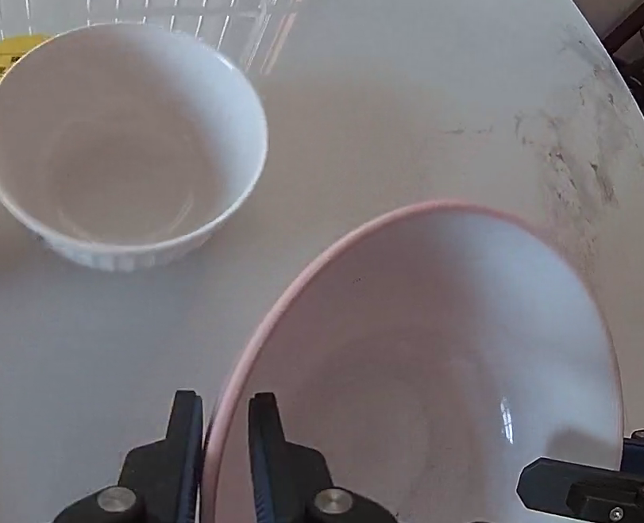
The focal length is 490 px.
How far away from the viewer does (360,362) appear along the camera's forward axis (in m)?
0.172

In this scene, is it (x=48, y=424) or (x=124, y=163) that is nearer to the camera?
(x=48, y=424)

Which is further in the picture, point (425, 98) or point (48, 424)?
point (425, 98)

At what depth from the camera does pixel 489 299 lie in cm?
17.0

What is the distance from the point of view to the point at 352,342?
164 mm

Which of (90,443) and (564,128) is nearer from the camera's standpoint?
(90,443)

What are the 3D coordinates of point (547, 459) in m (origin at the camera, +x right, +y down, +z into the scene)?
(0.084, 0.068, 0.152)

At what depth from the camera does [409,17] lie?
38.3cm

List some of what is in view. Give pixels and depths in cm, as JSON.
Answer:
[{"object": "marble table", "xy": [391, 44], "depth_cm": 35.5}, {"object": "pink bowl", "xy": [429, 401], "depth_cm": 18.6}]

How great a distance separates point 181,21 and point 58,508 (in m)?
0.293

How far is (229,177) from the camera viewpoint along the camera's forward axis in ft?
0.707

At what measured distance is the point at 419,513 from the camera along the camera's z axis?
7.07 inches

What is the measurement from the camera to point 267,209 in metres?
0.255

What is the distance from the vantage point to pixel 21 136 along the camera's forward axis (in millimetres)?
171

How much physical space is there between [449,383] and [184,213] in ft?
0.483

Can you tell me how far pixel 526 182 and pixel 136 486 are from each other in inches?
13.98

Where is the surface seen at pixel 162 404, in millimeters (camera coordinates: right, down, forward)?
(-69, 63, 199)

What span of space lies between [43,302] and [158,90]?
0.115 metres
